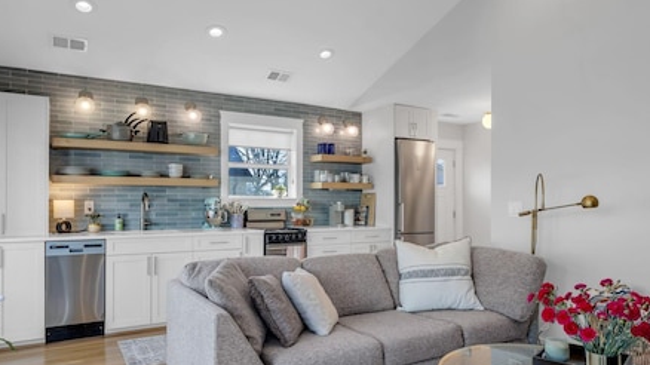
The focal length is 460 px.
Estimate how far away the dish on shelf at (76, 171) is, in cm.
433.2
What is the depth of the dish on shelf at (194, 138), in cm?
491.0
